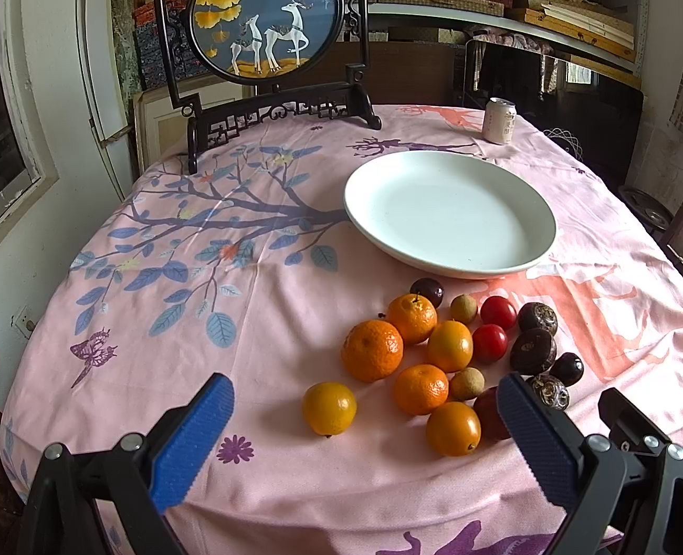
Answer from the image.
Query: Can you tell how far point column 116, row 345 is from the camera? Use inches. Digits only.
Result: 10
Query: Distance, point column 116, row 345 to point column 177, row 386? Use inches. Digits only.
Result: 4
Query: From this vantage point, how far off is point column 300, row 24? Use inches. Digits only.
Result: 19
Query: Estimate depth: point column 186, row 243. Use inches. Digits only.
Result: 14
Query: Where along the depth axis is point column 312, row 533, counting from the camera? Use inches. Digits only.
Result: 5
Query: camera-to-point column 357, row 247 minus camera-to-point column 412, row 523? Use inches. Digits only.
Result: 8
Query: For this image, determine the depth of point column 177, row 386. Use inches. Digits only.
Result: 9
